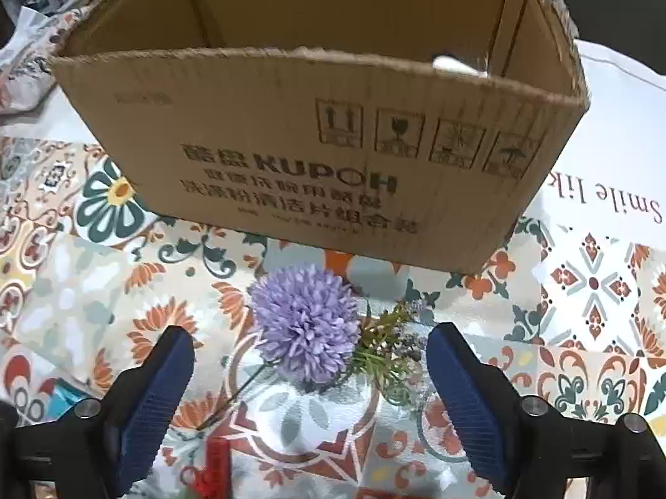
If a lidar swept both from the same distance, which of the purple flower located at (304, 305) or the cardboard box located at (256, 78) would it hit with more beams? the cardboard box
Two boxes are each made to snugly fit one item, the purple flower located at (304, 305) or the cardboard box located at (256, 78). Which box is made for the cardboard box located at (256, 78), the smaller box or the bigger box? the bigger box
